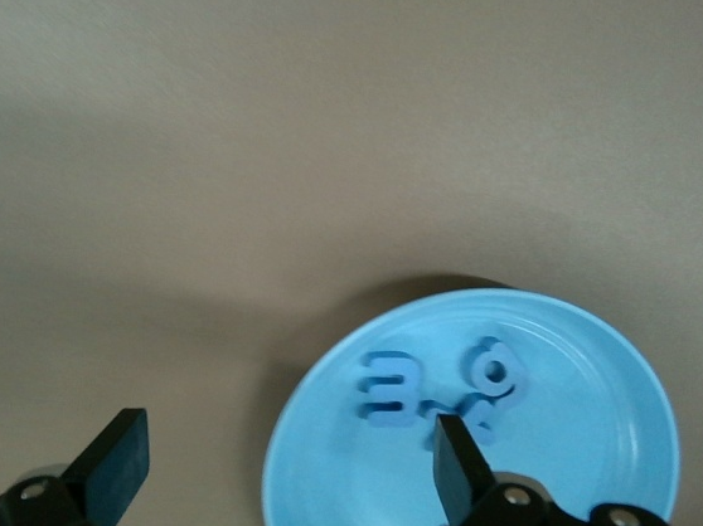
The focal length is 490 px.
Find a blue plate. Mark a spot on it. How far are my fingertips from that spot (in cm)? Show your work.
Where the fingertips would meet: at (292, 436), depth ≈ 16.4 cm
Blue plate: at (566, 409), depth ≈ 24.4 cm
Ahead = object depth - fingertip depth = 24.4 - 16.4 = 8.0 cm
Right of the fingertips ≈ 13.3 cm
Down from the fingertips ≈ 1.7 cm
Distance = √(ahead² + right² + down²) = √(8.0² + 13.3² + 1.7²) = 15.6 cm
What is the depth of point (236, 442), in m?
0.248
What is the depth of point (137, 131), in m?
0.217
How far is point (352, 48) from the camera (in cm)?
21.4
